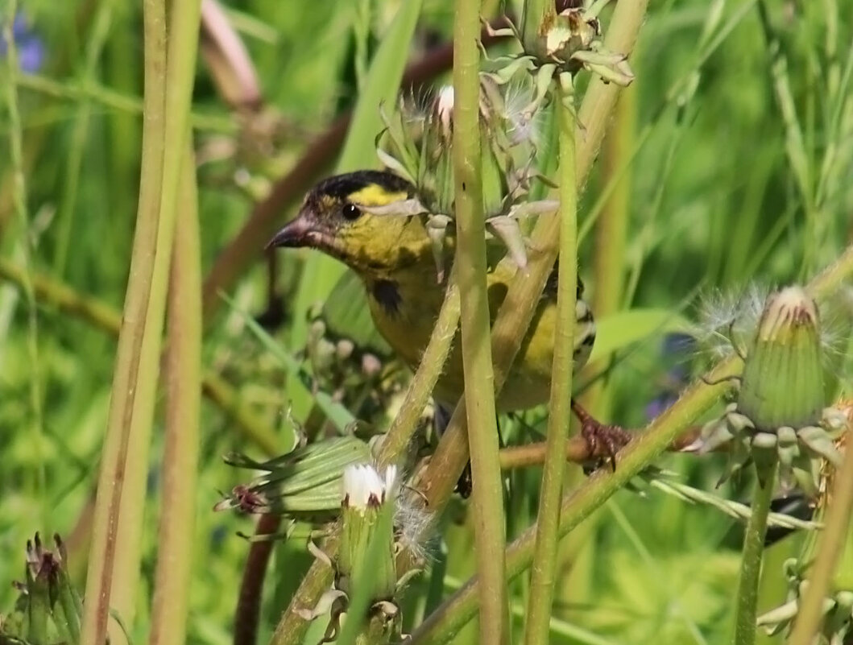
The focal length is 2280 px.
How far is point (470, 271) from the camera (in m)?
0.366
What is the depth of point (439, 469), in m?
0.396
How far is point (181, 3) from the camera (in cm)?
38.6
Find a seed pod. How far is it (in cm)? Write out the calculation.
Pixel: (784, 365)
Edge pixels: (774, 432), (794, 287)
Size in pixels = sqrt((794 - 774)^2 + (432 - 287)^2) = 146 px
True size: about 2.3 cm
Depth = focal length * true size / size in pixels = 2280 * 2.3 / 146 = 35.9 cm
